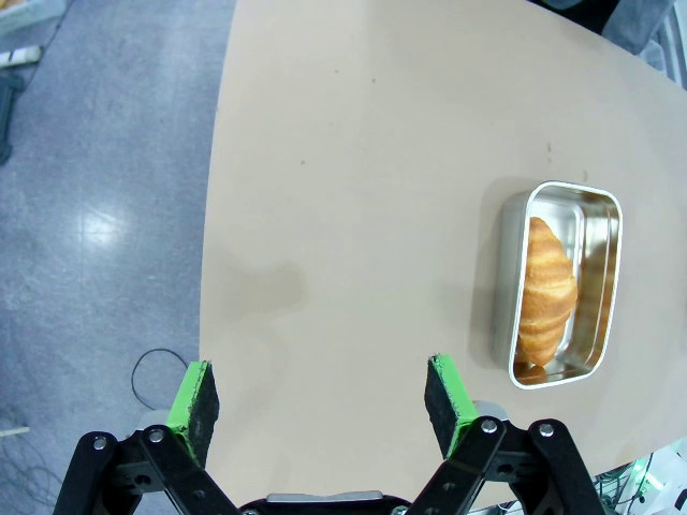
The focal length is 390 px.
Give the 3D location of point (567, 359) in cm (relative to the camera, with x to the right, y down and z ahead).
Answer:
(24.7, 10.0, 35.5)

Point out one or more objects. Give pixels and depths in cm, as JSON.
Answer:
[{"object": "open tin", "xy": [560, 283], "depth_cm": 31.1}]

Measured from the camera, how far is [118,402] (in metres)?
1.214

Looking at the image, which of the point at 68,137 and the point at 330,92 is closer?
the point at 330,92

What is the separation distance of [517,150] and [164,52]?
1198mm

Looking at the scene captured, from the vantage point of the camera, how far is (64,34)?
39.30 inches

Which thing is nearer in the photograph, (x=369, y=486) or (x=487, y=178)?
(x=487, y=178)

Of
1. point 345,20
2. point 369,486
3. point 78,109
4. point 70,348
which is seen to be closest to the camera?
point 345,20

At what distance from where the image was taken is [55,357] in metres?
1.161

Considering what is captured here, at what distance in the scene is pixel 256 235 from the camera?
32.0 centimetres

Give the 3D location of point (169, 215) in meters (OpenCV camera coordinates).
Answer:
(-0.525, -0.161, 1.152)

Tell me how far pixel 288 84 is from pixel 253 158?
71 mm

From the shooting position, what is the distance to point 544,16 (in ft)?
1.071

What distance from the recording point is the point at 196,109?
1.119 metres

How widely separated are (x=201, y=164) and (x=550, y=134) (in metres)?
1.042

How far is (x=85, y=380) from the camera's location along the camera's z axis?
1187 millimetres

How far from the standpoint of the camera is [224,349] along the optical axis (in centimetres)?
33.0

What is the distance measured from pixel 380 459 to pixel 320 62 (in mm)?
387
